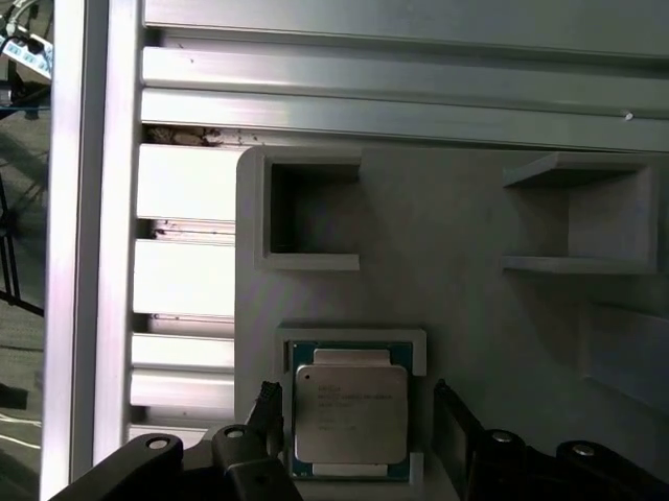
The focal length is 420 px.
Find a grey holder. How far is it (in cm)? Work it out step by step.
Location: (607, 188)
Edge pixels: (582, 272), (585, 153)
Span in pixels = √((585 − 582)² + (272 − 153)²) = 119 px
Real span ≈ 3.7 cm
Depth = focal length × real span ÷ span in pixels = 420 × 3.7 ÷ 119 = 13.1 cm
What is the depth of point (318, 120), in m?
0.172
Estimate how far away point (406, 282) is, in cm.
16.7
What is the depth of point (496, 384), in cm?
16.9
